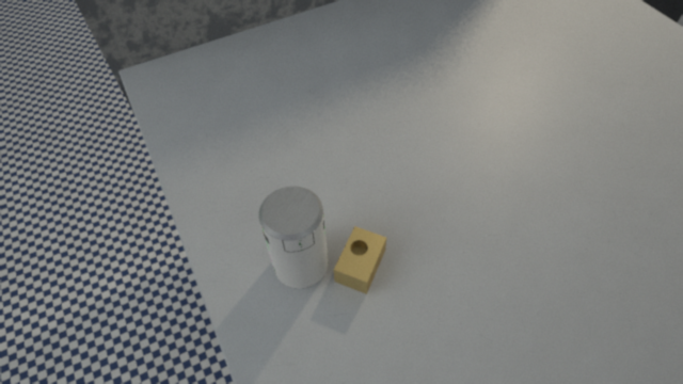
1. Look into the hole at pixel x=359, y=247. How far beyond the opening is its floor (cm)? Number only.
1.6
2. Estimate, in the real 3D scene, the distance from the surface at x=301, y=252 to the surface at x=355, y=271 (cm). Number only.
8.1
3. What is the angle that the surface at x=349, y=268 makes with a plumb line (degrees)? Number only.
89
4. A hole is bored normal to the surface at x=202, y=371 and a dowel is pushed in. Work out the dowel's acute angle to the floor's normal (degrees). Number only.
0
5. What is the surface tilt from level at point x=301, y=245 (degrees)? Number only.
90
